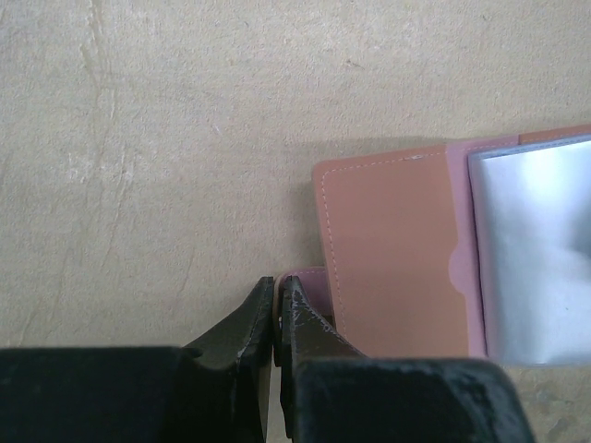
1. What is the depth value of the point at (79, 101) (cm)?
About 13.6cm.
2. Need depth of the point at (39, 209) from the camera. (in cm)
About 13.8cm.
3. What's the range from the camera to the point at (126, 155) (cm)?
About 14.0cm.
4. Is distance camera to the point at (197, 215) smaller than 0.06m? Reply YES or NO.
NO.
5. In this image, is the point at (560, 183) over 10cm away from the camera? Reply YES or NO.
YES.
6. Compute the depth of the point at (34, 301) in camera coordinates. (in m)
About 0.142m.
